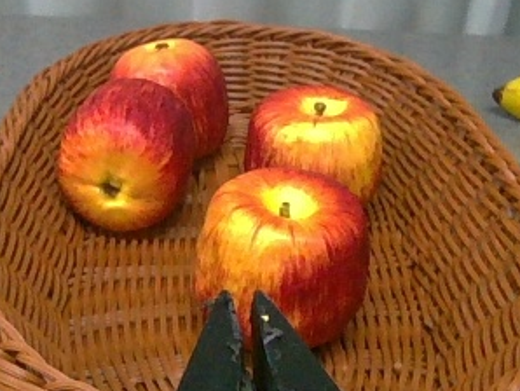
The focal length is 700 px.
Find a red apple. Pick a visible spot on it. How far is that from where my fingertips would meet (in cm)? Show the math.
Where the fingertips would meet: at (226, 303), depth ≈ 10.2 cm
Red apple: at (178, 63), depth ≈ 37.7 cm
Forward = object depth − fingertip depth = 37.7 − 10.2 = 27.5 cm
Right of the fingertips ≈ -0.2 cm
Down from the fingertips ≈ -7.2 cm
Total distance = √(forward² + right² + down²) = √(27.5² + (-0.2)² + (-7.2)²) = 28.4 cm
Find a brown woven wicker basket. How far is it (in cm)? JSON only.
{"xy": [466, 346], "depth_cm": 26.7}
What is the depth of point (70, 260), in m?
0.330
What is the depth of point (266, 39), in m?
0.456
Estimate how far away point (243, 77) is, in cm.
46.1
